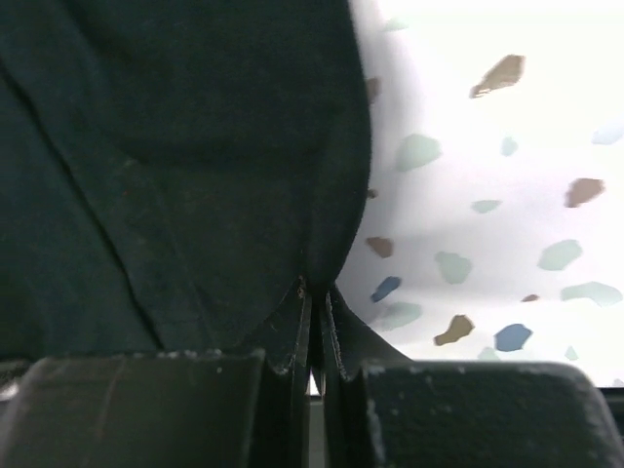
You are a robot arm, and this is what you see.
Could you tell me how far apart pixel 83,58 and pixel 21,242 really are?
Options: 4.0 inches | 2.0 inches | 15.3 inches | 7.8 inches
4.0 inches
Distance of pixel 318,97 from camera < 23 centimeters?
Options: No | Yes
Yes
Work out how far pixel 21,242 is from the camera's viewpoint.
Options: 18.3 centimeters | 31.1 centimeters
18.3 centimeters
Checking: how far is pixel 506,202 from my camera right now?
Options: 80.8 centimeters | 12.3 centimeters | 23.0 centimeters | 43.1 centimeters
12.3 centimeters
